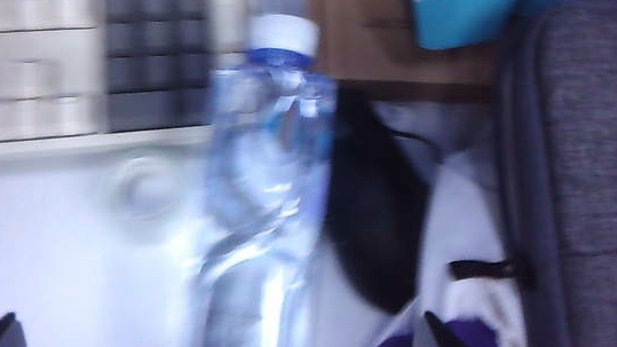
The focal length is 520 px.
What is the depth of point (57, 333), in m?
0.255
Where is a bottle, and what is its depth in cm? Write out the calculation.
Position in the image: (274, 105)
Edges: (204, 197), (323, 210)
Apparent size = sqrt((323 - 204)^2 + (210 - 197)^2) = 120 px
True size: about 5.3 cm
Distance from the camera = focal length * true size / apparent size = 520 * 5.3 / 120 = 23.0 cm
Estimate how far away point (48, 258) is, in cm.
26.8
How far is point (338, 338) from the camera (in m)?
0.268
